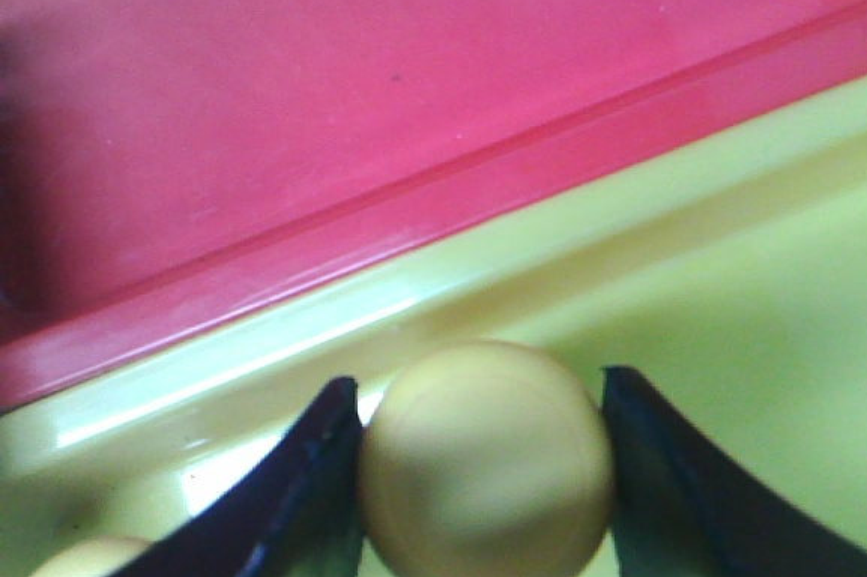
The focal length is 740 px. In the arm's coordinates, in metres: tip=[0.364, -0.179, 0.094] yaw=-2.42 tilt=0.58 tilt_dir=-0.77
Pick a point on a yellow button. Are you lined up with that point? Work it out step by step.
Yellow button: at (486, 472)
Going straight down, the gripper lands at: (495, 432)
Error right in the image ≈ 0.000 m
Error up in the image ≈ -0.005 m
Image right, in the arm's axes = (cos(yaw), sin(yaw)) = (cos(-2.42), sin(-2.42)) = (-0.751, -0.661)
Image up, in the arm's axes = (-sin(yaw), cos(yaw)) = (0.661, -0.751)
Move = error right × image right + error up × image up = 0.000 × (-0.751, -0.661) + (-0.005) × (0.661, -0.751) = (-0.003, 0.004) m
Goal = tip + move = (0.364, -0.179) + (-0.003, 0.004) = (0.361, -0.175) m
Length of the move = √((-0.003)² + 0.004²) = 0.005 m
Lined up (within 0.02 m)? 0.005 < 0.02, so yes
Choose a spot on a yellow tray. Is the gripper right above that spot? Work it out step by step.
Yellow tray: at (783, 292)
Going straight down, the gripper lands at: (495, 432)
Error right in the image ≈ 0.072 m
Error up in the image ≈ 0.031 m
Image right, in the arm's axes = (cos(yaw), sin(yaw)) = (cos(-2.42), sin(-2.42)) = (-0.751, -0.661)
Image up, in the arm's axes = (-sin(yaw), cos(yaw)) = (0.661, -0.751)
Move = error right × image right + error up × image up = 0.072 × (-0.751, -0.661) + 0.031 × (0.661, -0.751) = (-0.034, -0.071) m
Goal = tip + move = (0.364, -0.179) + (-0.034, -0.071) = (0.330, -0.250) m
Length of the move = √((-0.034)² + (-0.071)²) = 0.079 m
Lined up (within 0.02 m)? 0.079 ≥ 0.02, so no
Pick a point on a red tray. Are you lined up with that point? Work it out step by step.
Red tray: at (374, 68)
Going straight down, the gripper lands at: (495, 432)
Error right in the image ≈ -0.036 m
Error up in the image ≈ 0.097 m
Image right, in the arm's axes = (cos(yaw), sin(yaw)) = (cos(-2.42), sin(-2.42)) = (-0.751, -0.661)
Image up, in the arm's axes = (-sin(yaw), cos(yaw)) = (0.661, -0.751)
Move = error right × image right + error up × image up = -0.036 × (-0.751, -0.661) + 0.097 × (0.661, -0.751) = (0.091, -0.049) m
Goal = tip + move = (0.364, -0.179) + (0.091, -0.049) = (0.455, -0.228) m
Length of the move = √(0.091² + (-0.049)²) = 0.103 m
Lined up (within 0.02 m)? 0.103 ≥ 0.02, so no
